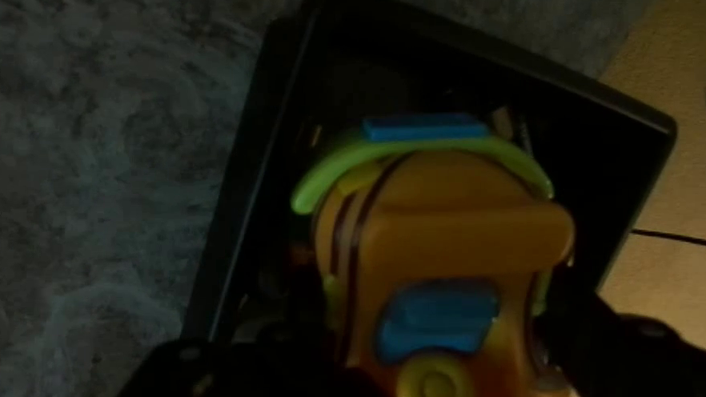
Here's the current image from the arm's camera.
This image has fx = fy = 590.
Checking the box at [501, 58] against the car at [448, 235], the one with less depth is the car.
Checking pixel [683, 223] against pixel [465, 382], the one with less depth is pixel [465, 382].
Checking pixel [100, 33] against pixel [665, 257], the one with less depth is pixel [100, 33].
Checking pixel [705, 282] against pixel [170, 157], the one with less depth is pixel [170, 157].
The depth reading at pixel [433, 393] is 14.3 cm.
